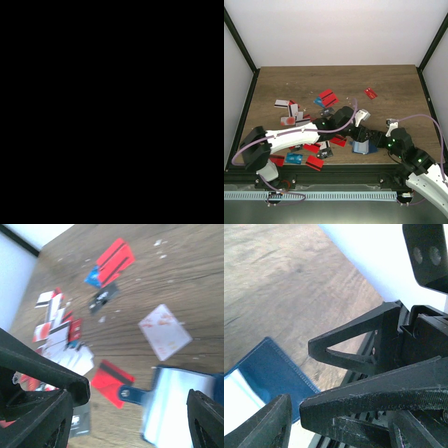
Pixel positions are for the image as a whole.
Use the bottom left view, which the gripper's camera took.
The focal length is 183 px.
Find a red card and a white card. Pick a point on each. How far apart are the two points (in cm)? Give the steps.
Red card: pixel (111, 380), depth ~ 31.4 cm
White card: pixel (165, 331), depth ~ 28.6 cm
Difference across the image ~ 12.0 cm
Depth difference = 31.4 - 28.6 = 2.8 cm
Total distance = sqrt(difference across the image**2 + depth difference**2) = sqrt(12.0**2 + 2.8**2) = 12.3 cm
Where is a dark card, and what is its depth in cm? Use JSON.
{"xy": [103, 298], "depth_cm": 41.0}
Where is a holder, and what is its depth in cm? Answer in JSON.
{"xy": [179, 406], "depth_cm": 21.3}
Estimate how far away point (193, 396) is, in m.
0.091
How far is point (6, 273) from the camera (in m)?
0.753
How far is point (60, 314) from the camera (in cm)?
49.9
